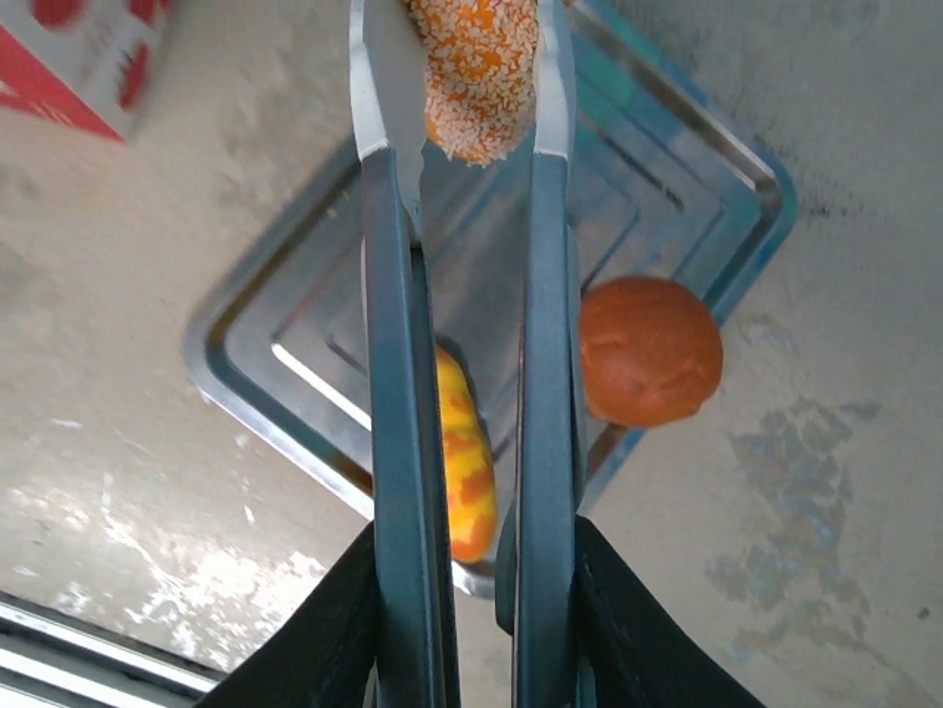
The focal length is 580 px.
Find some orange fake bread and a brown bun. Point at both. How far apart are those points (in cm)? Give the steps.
Orange fake bread: at (479, 43), depth ~ 14.1 cm
Brown bun: at (650, 338), depth ~ 32.6 cm
Difference across the image ~ 12.0 cm
Depth difference = 32.6 - 14.1 = 18.5 cm
Straight-line distance = sqrt(difference across the image**2 + depth difference**2) = sqrt(12.0**2 + 18.5**2) = 22.1 cm
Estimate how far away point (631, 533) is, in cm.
37.5
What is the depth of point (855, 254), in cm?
40.8
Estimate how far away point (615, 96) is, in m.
0.385
